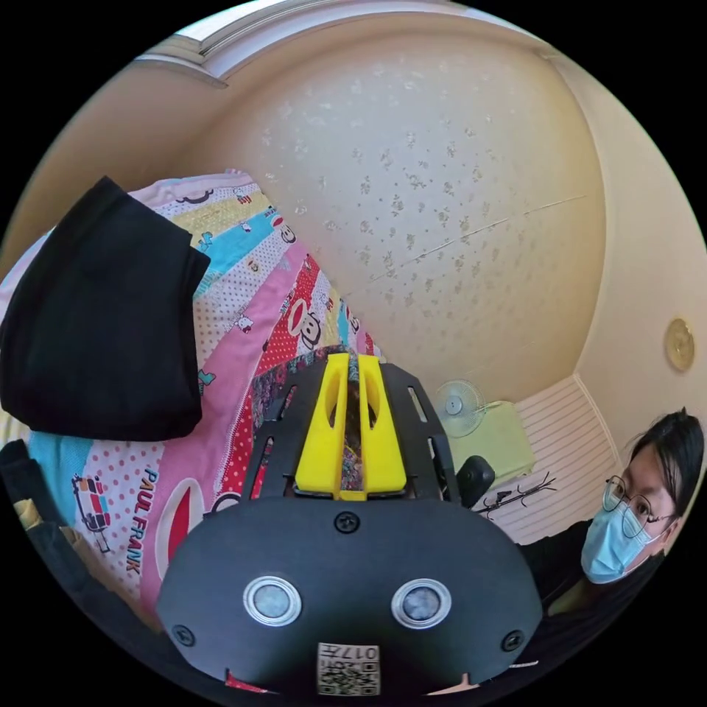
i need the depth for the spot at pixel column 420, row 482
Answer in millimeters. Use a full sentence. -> The spot at pixel column 420, row 482 lies at roughly 62 mm from the camera.
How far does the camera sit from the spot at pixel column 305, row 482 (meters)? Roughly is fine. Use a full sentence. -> From the viewpoint of this photo, the spot at pixel column 305, row 482 is 0.06 m away.
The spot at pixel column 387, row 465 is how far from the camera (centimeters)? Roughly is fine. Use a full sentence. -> The spot at pixel column 387, row 465 is at a depth of 7 cm.
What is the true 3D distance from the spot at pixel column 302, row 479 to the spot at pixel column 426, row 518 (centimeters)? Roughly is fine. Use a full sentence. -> The segment joining the spot at pixel column 302, row 479 and the spot at pixel column 426, row 518 has a length of 4 cm.
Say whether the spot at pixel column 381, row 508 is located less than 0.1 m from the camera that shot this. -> Yes.
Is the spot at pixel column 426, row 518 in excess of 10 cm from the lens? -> No.
